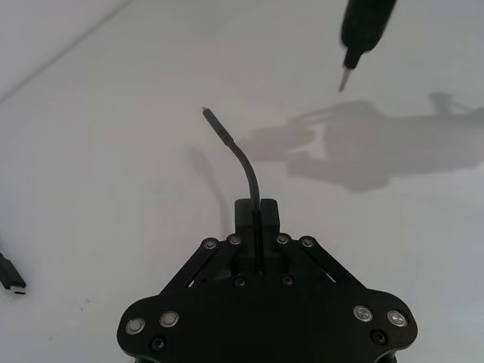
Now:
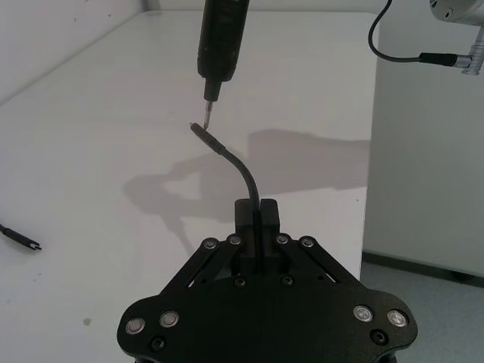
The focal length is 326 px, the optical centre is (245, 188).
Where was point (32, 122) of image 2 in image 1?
[66, 92]
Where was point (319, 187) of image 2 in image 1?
[444, 168]
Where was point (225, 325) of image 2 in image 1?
on the gripper
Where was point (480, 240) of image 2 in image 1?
out of view
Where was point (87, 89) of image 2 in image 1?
[125, 51]
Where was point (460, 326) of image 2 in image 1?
out of view
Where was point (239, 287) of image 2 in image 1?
on the gripper
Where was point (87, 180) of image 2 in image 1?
[134, 160]
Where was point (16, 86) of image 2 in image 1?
[46, 51]
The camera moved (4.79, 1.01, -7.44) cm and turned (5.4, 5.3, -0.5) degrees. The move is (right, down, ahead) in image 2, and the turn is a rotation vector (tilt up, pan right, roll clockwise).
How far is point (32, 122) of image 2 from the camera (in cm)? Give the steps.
Match in image 1: (66, 92)
Lens distortion: small
With the camera's turn undone = (66, 92) rotated by (-5.4, -5.3, 0.5) degrees = (30, 118)
Shift in y = 118 − 122 = -4 px, too small to triangulate
Depth by eye ≈ 45.0 cm
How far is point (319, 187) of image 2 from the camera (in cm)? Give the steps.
Match in image 1: (444, 168)
Lens distortion: small
With the camera's turn undone = (444, 168) rotated by (-5.4, -5.3, 0.5) degrees = (405, 201)
Shift in x = 405 − 319 = 86 px
Pixels from centre = 405 − 245 = 160 px
Depth = (focal length × move right − pixels from centre × move ahead) ÷ shift = (326 × 4.79 − 160 × (-7.44)) ÷ 86 = (1561.54 − (-1190.4)) ÷ 86 = 2751.94 ÷ 86 = 32.0 cm
